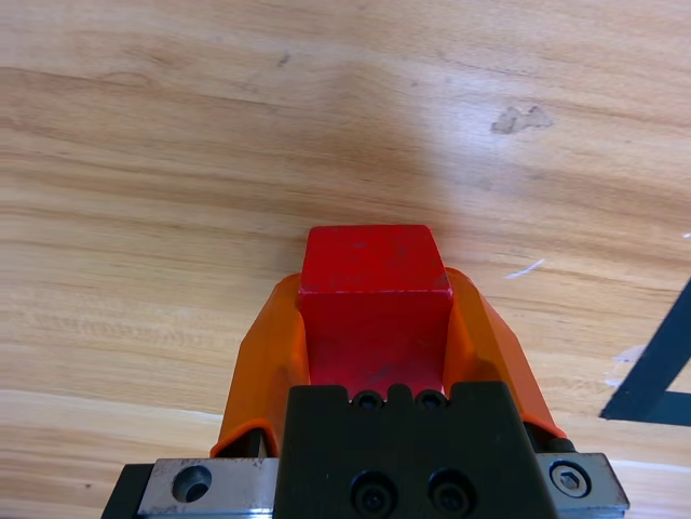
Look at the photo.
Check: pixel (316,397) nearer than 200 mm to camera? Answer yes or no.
yes
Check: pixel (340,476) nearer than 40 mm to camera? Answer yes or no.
no
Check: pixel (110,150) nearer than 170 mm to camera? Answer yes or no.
yes
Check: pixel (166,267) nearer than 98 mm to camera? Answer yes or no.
no
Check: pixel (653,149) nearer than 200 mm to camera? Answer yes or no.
yes
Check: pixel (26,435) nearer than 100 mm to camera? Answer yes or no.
no
